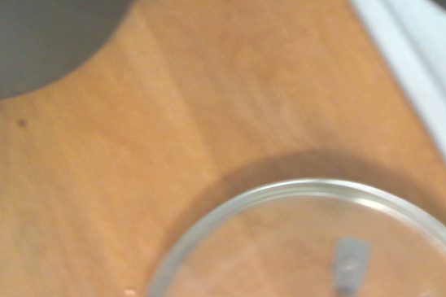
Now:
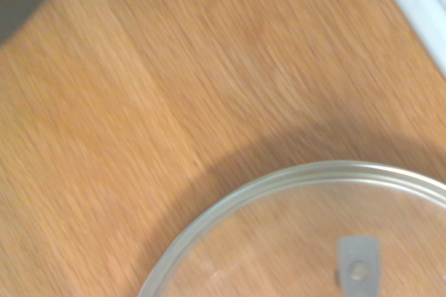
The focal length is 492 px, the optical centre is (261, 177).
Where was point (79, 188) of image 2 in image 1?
[121, 182]
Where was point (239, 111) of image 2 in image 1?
[251, 133]
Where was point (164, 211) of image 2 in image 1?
[186, 206]
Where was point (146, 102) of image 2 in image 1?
[179, 120]
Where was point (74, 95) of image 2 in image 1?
[125, 112]
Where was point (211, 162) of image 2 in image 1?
[225, 170]
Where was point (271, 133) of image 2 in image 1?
[275, 152]
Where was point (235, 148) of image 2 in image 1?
[246, 161]
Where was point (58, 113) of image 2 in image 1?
[111, 124]
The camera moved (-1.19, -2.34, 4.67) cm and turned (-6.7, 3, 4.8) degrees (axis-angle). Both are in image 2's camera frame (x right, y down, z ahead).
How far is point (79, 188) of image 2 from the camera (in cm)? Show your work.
Match in image 1: (121, 182)
Lens distortion: small
Corrected for the turn = (121, 182) rotated by (6.7, -3, -4.8) degrees = (91, 137)
Parallax in y = 137 - 188 = -51 px
Pixels from centre = 137 - 177 = -40 px
Depth = (focal length · move down - pixels from centre · move ahead) / parallax = (492 · (-2.34) - (-40) · 4.67) / (-51) = (-1151.28 - (-186.8)) / (-51) = -964.48 / (-51) = 18.9 cm
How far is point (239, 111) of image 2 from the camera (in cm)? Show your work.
Match in image 1: (251, 133)
Lens distortion: small
Corrected for the turn = (251, 133) rotated by (6.7, -3, -4.8) degrees = (219, 76)
Parallax in y = 76 - 111 = -35 px
Pixels from centre = 76 - 177 = -101 px
Depth = (focal length · move down - pixels from centre · move ahead) / parallax = (492 · (-2.34) - (-101) · 4.67) / (-35) = (-1151.28 - (-471.67)) / (-35) = -679.61 / (-35) = 19.4 cm
